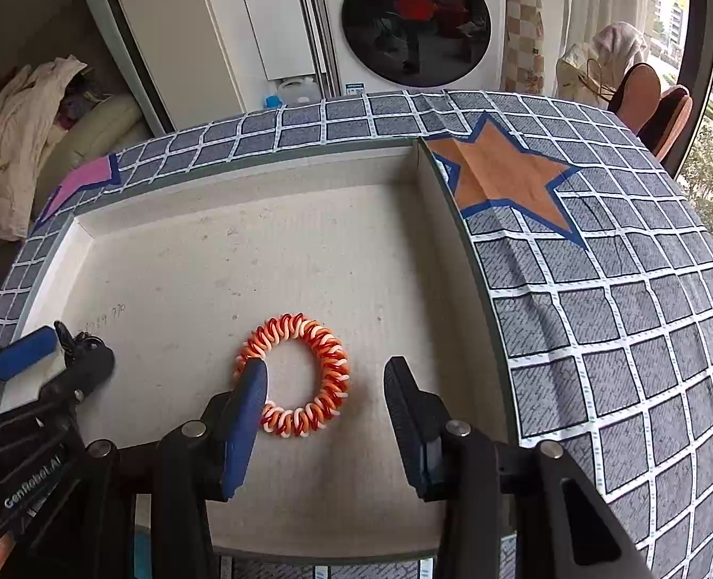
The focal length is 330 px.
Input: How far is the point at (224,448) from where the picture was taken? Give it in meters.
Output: 0.070 m
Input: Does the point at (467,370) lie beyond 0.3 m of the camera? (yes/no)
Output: No
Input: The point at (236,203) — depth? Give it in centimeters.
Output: 21.8 cm
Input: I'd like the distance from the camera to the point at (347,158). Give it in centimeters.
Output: 20.0 cm
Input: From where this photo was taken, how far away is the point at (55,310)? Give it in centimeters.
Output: 17.7 cm
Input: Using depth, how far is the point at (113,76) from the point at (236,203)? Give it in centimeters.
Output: 109.1 cm
